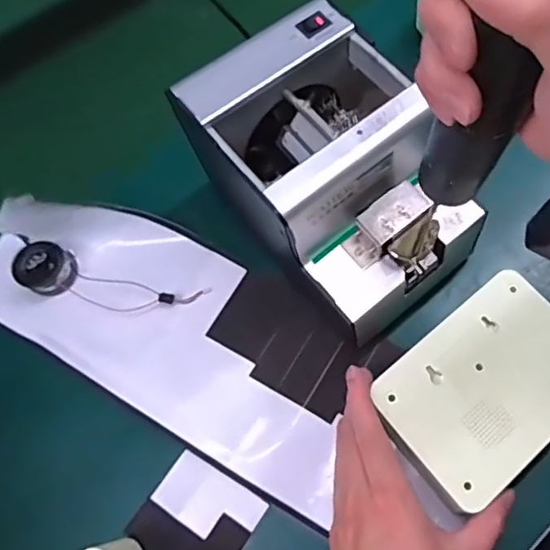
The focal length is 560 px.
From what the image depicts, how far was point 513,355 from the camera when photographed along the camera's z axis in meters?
0.355

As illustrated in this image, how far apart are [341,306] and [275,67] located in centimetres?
16.0

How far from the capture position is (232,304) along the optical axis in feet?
1.516

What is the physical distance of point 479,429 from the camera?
0.345 meters

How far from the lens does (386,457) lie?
339 millimetres

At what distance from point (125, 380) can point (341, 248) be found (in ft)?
0.633

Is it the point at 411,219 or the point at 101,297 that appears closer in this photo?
the point at 411,219

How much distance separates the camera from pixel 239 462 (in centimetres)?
41.0

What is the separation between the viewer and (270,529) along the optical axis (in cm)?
39.7

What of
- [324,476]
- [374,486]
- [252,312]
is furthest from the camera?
[252,312]

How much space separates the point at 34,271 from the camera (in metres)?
0.481

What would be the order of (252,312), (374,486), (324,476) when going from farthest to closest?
1. (252,312)
2. (324,476)
3. (374,486)

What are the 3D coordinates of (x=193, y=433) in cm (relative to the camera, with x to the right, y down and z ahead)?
(-5.3, 11.2, 42.1)

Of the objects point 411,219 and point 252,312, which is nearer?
point 411,219

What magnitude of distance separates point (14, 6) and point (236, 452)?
1.743 feet

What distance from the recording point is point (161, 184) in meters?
0.513

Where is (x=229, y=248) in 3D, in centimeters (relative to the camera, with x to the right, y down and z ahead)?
(-3.3, -2.3, 47.7)

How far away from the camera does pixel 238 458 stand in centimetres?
41.1

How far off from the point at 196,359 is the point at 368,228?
0.578 ft

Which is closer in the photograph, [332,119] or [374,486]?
[374,486]

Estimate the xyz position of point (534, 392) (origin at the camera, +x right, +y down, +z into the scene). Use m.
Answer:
(0.171, 0.078, 0.345)

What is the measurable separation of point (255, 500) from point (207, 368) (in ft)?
0.331

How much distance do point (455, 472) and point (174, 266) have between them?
269mm
